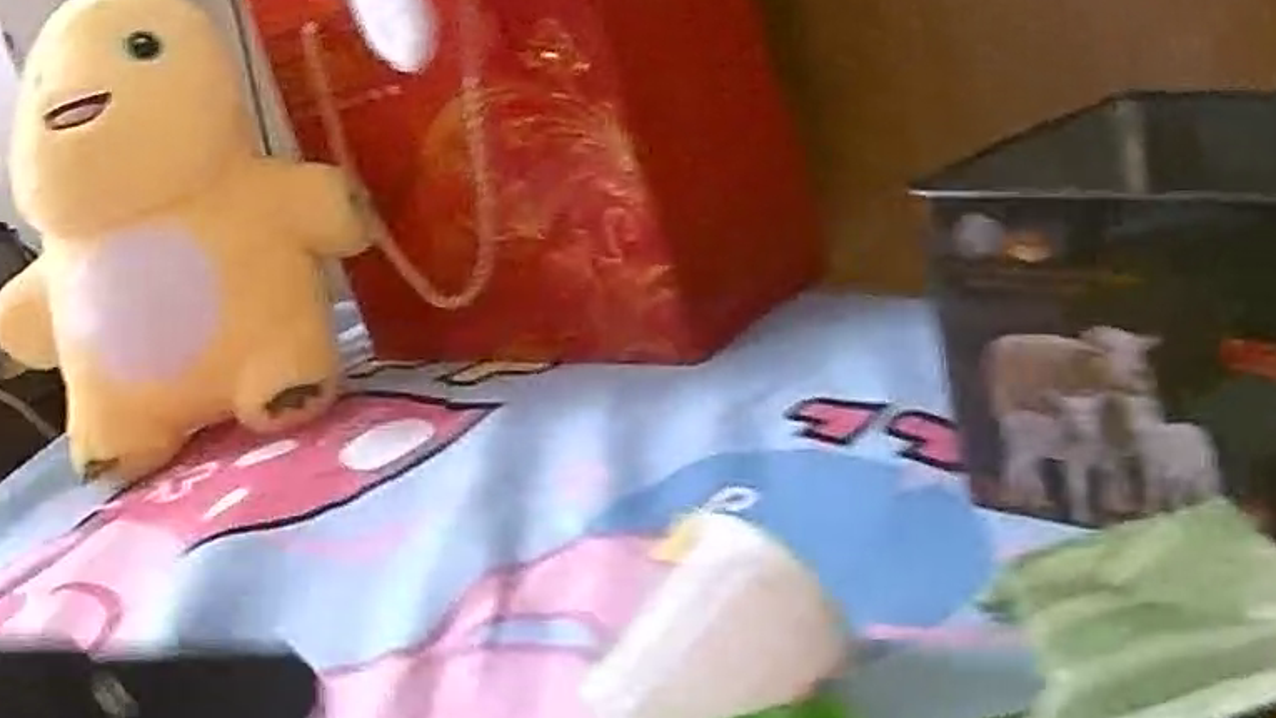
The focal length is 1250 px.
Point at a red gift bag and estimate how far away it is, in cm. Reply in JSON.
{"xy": [547, 144], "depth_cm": 45.3}
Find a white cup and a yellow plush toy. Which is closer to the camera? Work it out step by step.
White cup: pixel (723, 637), depth ≈ 24.1 cm
Yellow plush toy: pixel (155, 244), depth ≈ 48.6 cm
Compare the depths: 24.1 < 48.6
Answer: white cup
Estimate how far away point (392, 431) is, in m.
0.482
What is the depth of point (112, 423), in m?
0.523
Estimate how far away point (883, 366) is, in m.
0.411
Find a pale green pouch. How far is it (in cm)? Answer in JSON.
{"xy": [1181, 628], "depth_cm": 19.7}
